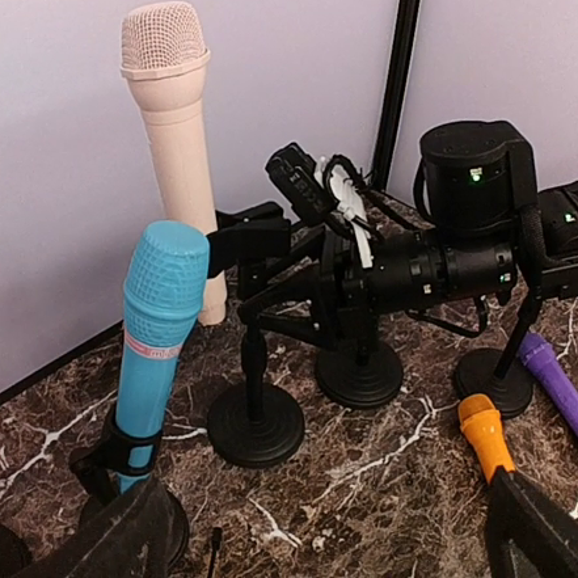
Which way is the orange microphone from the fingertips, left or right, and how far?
Approximately 7.1 inches to the right.
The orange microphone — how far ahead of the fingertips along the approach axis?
Roughly 11.2 inches.
